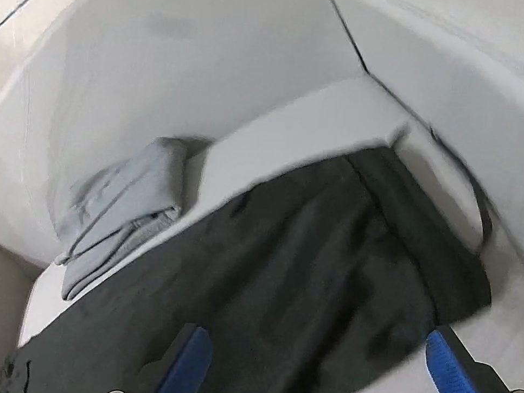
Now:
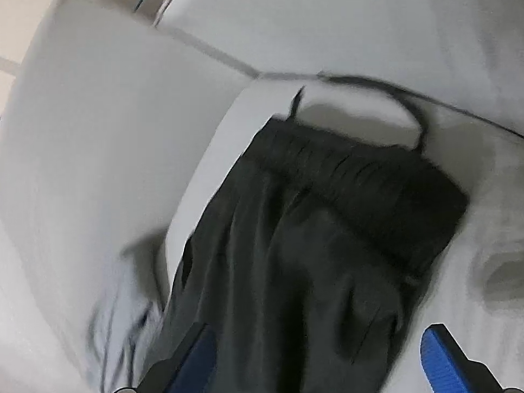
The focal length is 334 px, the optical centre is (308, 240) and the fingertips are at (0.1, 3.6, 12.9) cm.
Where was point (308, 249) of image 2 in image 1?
[384, 279]
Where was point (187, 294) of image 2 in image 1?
[231, 228]
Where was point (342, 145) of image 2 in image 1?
[432, 213]
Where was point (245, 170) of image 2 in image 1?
[343, 171]
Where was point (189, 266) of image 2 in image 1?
[243, 205]
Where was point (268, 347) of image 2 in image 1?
[315, 325]
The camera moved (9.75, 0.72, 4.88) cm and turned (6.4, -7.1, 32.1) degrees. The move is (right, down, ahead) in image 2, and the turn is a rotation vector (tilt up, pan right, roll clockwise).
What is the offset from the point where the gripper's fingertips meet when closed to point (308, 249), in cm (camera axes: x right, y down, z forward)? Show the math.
Same point in image 1: (384, 279)
Lens distortion: small
Corrected for the turn = (384, 279) rotated by (-6.4, 7.1, -32.1) degrees = (448, 257)
Disparity in x = 448 − 308 = 140 px
Pixels from centre = 448 − 308 = 140 px
Depth = (focal length × move right − pixels from centre × move ahead) ÷ disparity = (334 × 9.75 − 140 × 4.88) ÷ 140 = (3256.5 − 683.2) ÷ 140 = 2573.3 ÷ 140 = 18.4 cm
Right of the camera = (x − centre x) × depth ÷ focal length = (308 − 308) × 18.4 ÷ 334 = 0.0 cm
Down from the camera = (y − centre y) × depth ÷ focal length = (249 − 240) × 18.4 ÷ 334 = 0.5 cm
From the fingertips = (right, down, depth) − fingertips = (0.0, 0.5, 18.4) − (0.1, 3.6, 12.9) = (-0.1, -3.1, 5.5) cm
Would the fingertips close on that exact spot? no
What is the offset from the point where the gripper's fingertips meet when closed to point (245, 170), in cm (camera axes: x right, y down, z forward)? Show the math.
Same point in image 1: (343, 171)
Lens distortion: small
Corrected for the turn = (343, 171) rotated by (-6.4, 7.1, -32.1) degrees = (350, 187)
Disparity in x = 350 − 245 = 105 px
Pixels from centre = 350 − 308 = 42 px
Depth = (focal length × move right − pixels from centre × move ahead) ÷ disparity = (334 × 9.75 − 42 × 4.88) ÷ 105 = (3256.5 − 204.96) ÷ 105 = 3051.54 ÷ 105 = 29.1 cm
Right of the camera ≈ -5.7 cm
Down from the camera ≈ -6.3 cm
From the fingertips = (right, down, depth) − fingertips = (-5.7, -6.3, 29.1) − (0.1, 3.6, 12.9) = (-5.8, -9.9, 16.2) cm
Would the fingertips close on that exact spot? no
